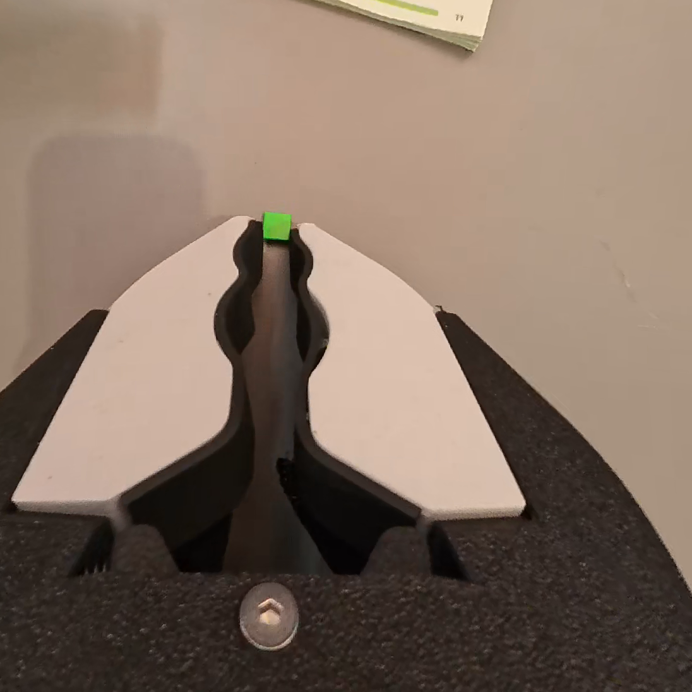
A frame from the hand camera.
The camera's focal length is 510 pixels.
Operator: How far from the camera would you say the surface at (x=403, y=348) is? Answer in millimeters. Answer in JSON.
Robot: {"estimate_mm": 90}
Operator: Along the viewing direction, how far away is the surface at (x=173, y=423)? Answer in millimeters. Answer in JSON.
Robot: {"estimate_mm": 73}
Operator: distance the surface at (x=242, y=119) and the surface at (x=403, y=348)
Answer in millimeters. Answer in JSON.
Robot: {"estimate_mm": 95}
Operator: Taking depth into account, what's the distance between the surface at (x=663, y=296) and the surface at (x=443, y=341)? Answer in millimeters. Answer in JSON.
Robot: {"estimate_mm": 105}
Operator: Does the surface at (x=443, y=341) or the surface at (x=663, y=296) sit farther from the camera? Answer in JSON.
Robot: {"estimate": "surface at (x=663, y=296)"}
